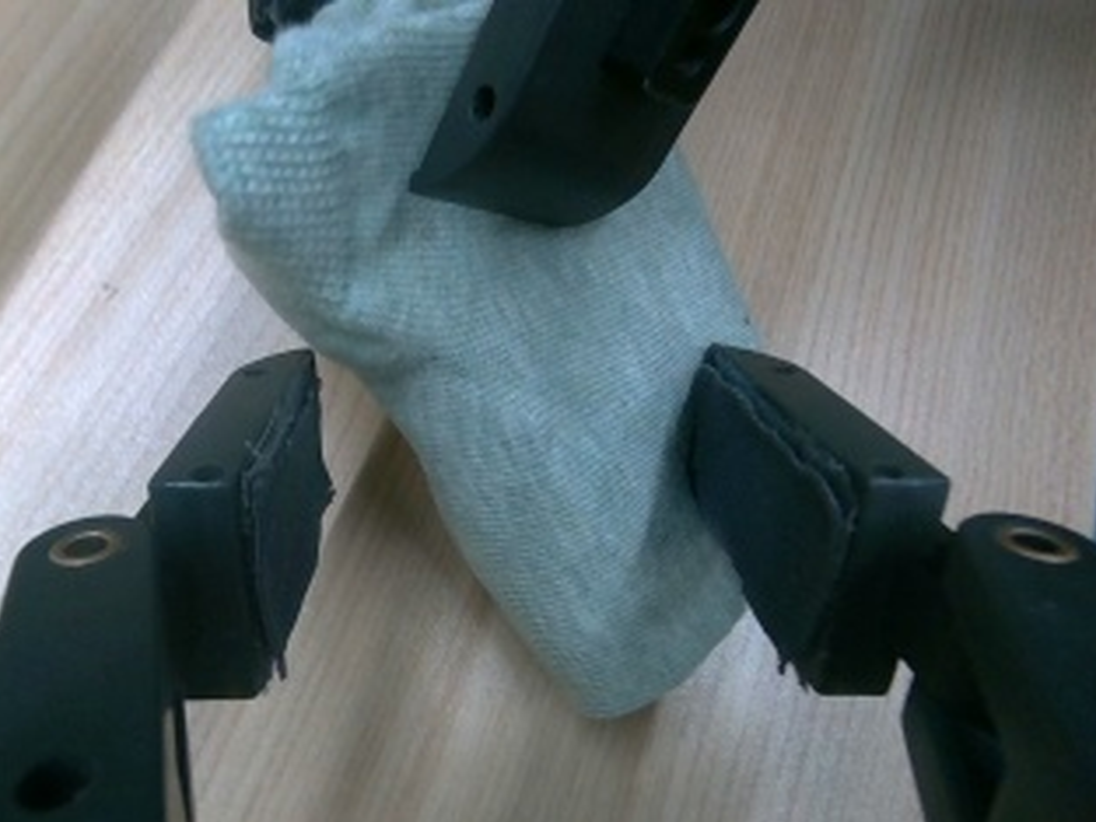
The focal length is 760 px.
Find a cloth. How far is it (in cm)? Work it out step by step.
Position in the image: (519, 334)
Edges: (397, 421), (695, 194)
Size in the image = √((695 - 397)² + (421 - 194)²) = 375 px
Real size ≈ 4.7 cm
Depth = focal length × real size / size in the image = 760 × 4.7 / 375 = 9.5 cm
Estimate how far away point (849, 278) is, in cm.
13.0
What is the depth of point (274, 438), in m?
0.079
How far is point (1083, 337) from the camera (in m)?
0.127
